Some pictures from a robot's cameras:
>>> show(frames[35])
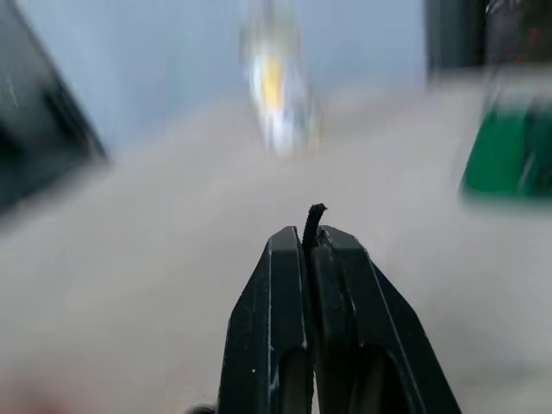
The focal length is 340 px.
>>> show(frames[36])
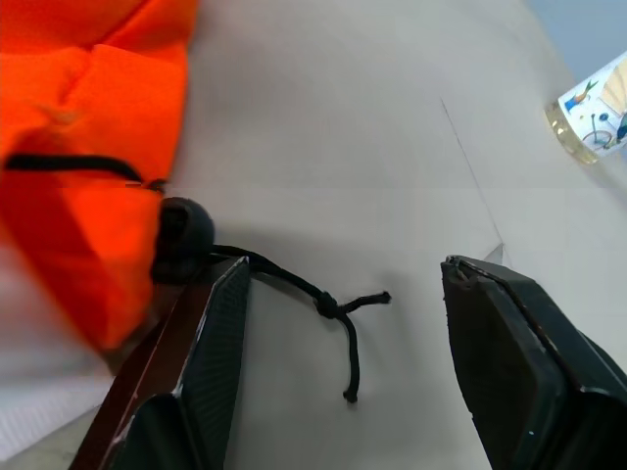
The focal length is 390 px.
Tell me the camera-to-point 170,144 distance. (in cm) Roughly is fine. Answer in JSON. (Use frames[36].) {"result_cm": 10}
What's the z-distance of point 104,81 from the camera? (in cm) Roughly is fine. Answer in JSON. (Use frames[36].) {"result_cm": 10}
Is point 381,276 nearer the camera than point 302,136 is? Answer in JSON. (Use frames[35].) {"result": true}
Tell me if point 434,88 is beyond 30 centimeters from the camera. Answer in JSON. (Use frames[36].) {"result": false}
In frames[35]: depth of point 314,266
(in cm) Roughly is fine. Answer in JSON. {"result_cm": 7}
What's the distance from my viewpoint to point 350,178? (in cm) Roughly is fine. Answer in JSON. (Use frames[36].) {"result_cm": 14}
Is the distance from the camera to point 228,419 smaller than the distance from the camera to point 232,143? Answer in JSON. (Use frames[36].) {"result": true}
